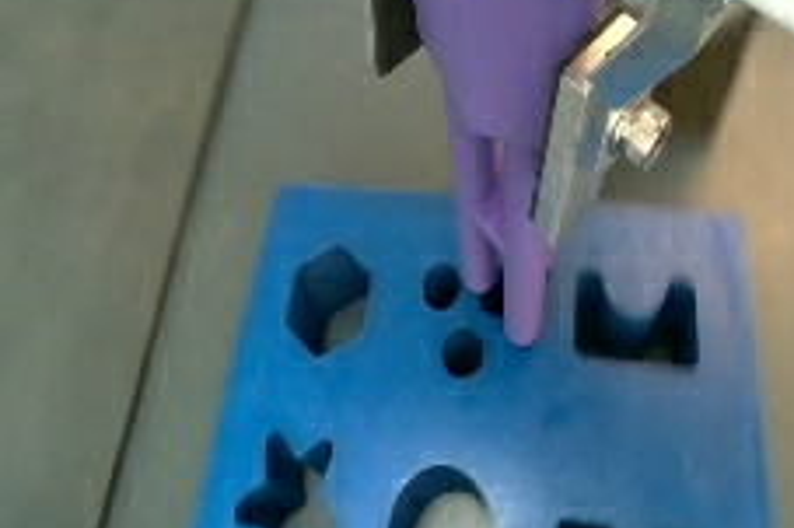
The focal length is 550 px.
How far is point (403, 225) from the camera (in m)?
0.27
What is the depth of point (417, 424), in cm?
23.4
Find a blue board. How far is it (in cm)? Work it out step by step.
Pixel: (631, 428)
Edge pixels: (218, 431), (760, 431)
Size in the image = 760 - 218 = 542 px
Physical size ≈ 22.8 cm
Depth = focal length × physical size / size in the image = 550 × 22.8 / 542 = 23.1 cm
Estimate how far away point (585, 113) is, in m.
0.12
